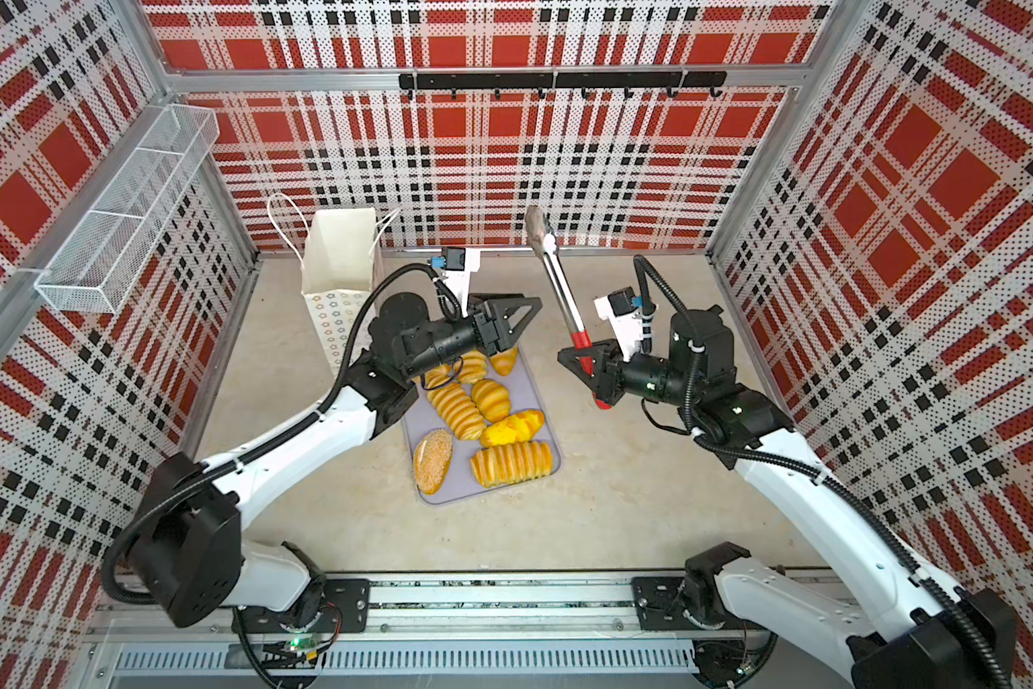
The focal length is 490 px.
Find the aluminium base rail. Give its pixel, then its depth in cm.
(634, 627), 74.7 cm
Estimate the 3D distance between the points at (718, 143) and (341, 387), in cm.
93.7
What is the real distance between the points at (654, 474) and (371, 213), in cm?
70.8
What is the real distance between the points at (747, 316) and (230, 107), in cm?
121.3
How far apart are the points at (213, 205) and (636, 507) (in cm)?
106.5
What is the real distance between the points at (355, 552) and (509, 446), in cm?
31.2
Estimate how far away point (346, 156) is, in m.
1.075
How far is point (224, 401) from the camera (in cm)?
98.0
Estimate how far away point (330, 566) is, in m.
0.784
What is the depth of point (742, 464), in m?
0.524
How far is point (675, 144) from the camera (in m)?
1.049
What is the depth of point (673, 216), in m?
1.206
